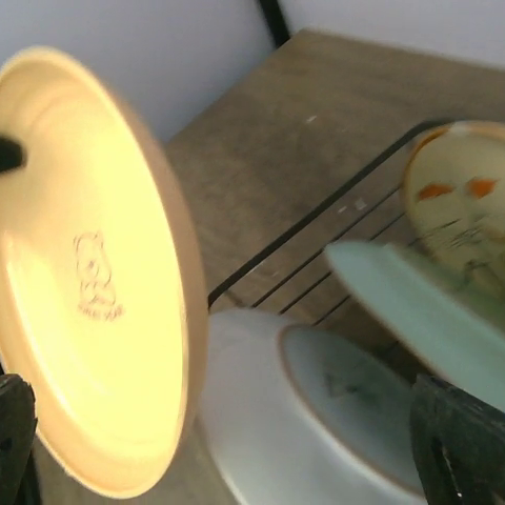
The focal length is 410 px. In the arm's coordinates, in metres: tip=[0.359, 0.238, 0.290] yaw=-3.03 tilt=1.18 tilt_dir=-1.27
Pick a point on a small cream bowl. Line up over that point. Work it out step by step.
Small cream bowl: at (301, 421)
Where the gripper would land: (326, 485)
Error right in the image ≈ -0.008 m
Error up in the image ≈ 0.028 m
Image right, in the arm's axes = (cos(yaw), sin(yaw)) = (cos(-3.03), sin(-3.03)) = (-0.994, -0.111)
Image up, in the arm's axes = (-sin(yaw), cos(yaw)) = (0.111, -0.994)
Move = error right × image right + error up × image up = -0.008 × (-0.994, -0.111) + 0.028 × (0.111, -0.994) = (0.011, -0.027) m
Goal = tip + move = (0.359, 0.238) + (0.011, -0.027) = (0.370, 0.211) m
Length of the move = √(0.011² + (-0.027)²) = 0.029 m
Lined up before the move (within 0.02 m)? 0.029 ≥ 0.02, so no
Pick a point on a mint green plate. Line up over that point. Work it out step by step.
Mint green plate: at (428, 315)
Where the gripper would land: (326, 485)
Error right in the image ≈ 0.059 m
Error up in the image ≈ 0.066 m
Image right, in the arm's axes = (cos(yaw), sin(yaw)) = (cos(-3.03), sin(-3.03)) = (-0.994, -0.111)
Image up, in the arm's axes = (-sin(yaw), cos(yaw)) = (0.111, -0.994)
Move = error right × image right + error up × image up = 0.059 × (-0.994, -0.111) + 0.066 × (0.111, -0.994) = (-0.051, -0.072) m
Goal = tip + move = (0.359, 0.238) + (-0.051, -0.072) = (0.308, 0.166) m
Length of the move = √((-0.051)² + (-0.072)²) = 0.088 m
Lined up before the move (within 0.02 m)? 0.088 ≥ 0.02, so no
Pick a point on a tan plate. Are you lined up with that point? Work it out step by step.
Tan plate: at (80, 274)
Where the gripper would land: (326, 485)
Error right in the image ≈ -0.104 m
Error up in the image ≈ 0.099 m
Image right, in the arm's axes = (cos(yaw), sin(yaw)) = (cos(-3.03), sin(-3.03)) = (-0.994, -0.111)
Image up, in the arm's axes = (-sin(yaw), cos(yaw)) = (0.111, -0.994)
Move = error right × image right + error up × image up = -0.104 × (-0.994, -0.111) + 0.099 × (0.111, -0.994) = (0.114, -0.087) m
Goal = tip + move = (0.359, 0.238) + (0.114, -0.087) = (0.473, 0.151) m
Length of the move = √(0.114² + (-0.087)²) = 0.143 m
Lined up (within 0.02 m)? 0.143 ≥ 0.02, so no
